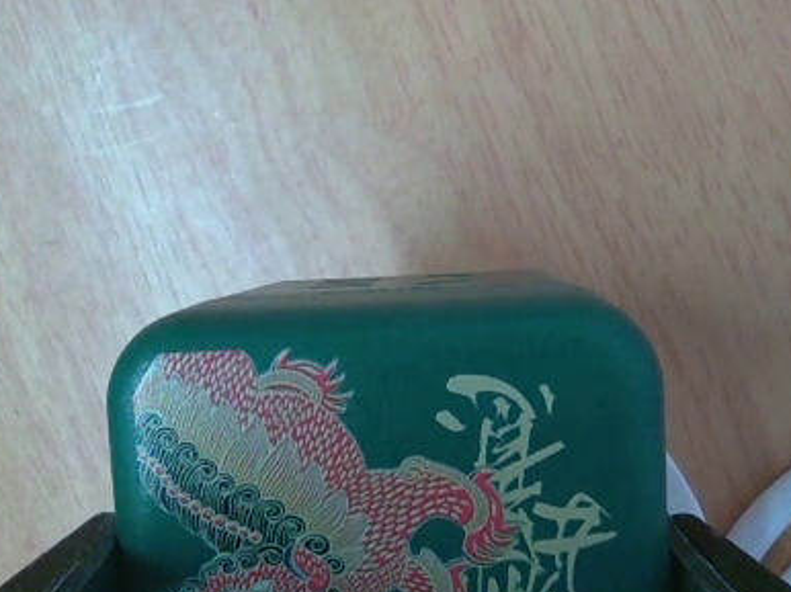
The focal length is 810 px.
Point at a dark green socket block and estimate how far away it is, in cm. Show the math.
Location: (392, 523)
Endpoints: (117, 526), (666, 519)
Span in pixels = sqrt((666 - 117)^2 + (526 - 519)^2) = 549 px
Actual span ≈ 5.5 cm
Depth = focal length * actual span / span in pixels = 810 * 5.5 / 549 = 8.1 cm
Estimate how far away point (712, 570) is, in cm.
7.9
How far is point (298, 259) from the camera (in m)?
0.17
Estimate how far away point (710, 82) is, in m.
0.15
